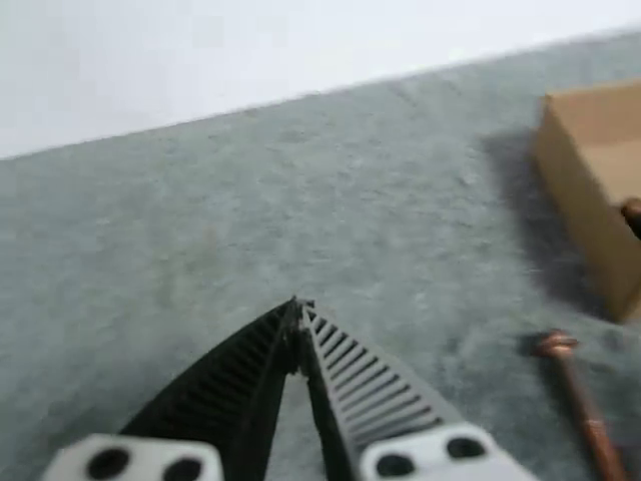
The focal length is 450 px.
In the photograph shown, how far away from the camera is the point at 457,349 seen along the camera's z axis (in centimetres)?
24.6

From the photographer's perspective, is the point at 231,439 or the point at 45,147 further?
the point at 45,147

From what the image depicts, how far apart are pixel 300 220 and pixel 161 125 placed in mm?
201

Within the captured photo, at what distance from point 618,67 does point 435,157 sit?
0.20m

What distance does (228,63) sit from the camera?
40.5cm

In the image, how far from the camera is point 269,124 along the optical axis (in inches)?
16.39

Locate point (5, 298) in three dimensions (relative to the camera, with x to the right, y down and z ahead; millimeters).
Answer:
(-225, 40, 322)

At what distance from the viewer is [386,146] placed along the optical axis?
0.37 m

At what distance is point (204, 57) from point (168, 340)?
0.25m

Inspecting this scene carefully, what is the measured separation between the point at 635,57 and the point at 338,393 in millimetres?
462

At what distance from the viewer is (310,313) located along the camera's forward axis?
126mm

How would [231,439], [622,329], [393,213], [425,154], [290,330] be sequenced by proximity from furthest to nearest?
[425,154] → [393,213] → [622,329] → [290,330] → [231,439]

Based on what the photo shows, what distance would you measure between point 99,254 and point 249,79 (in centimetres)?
20.4

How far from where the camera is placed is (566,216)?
0.28 m

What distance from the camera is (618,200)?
0.29 metres

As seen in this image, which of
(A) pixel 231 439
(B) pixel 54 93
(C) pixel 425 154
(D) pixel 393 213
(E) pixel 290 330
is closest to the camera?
(A) pixel 231 439

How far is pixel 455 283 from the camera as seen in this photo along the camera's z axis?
0.27 m

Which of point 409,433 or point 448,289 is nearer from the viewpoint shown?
point 409,433

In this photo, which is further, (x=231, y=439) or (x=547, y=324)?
(x=547, y=324)

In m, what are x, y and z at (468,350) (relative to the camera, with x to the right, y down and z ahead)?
(0.079, 0.059, 0.245)

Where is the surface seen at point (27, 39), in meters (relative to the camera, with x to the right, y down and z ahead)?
(-0.239, -0.165, 0.367)

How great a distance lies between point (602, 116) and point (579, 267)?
0.12m

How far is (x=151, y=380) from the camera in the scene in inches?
10.30
